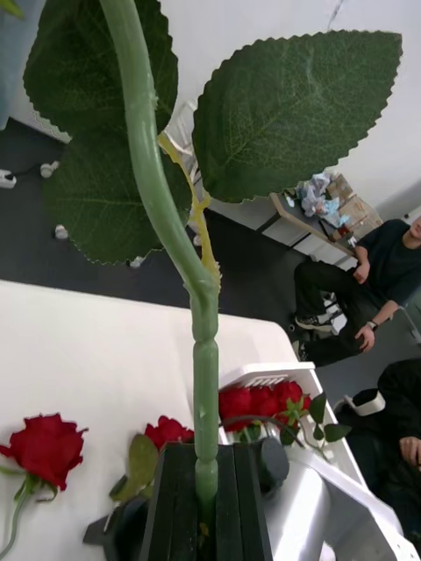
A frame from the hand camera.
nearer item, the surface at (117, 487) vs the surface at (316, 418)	The surface at (117, 487)
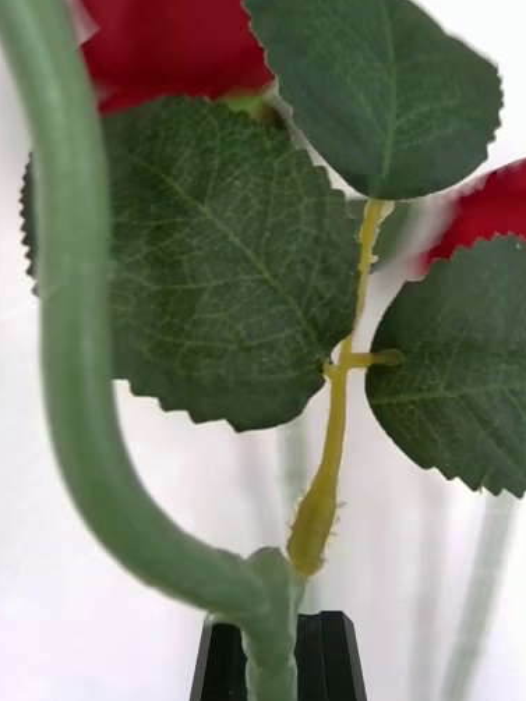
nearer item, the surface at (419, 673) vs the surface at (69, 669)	The surface at (69, 669)
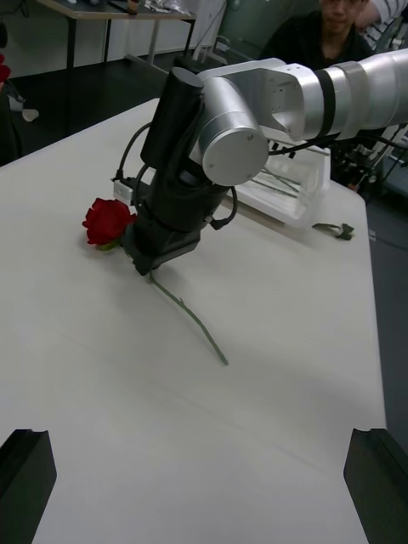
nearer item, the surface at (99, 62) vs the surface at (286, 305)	The surface at (286, 305)
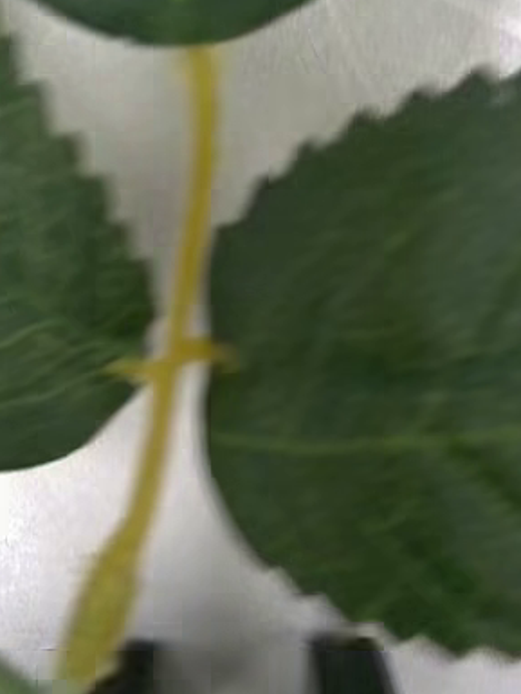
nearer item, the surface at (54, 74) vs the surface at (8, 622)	The surface at (54, 74)
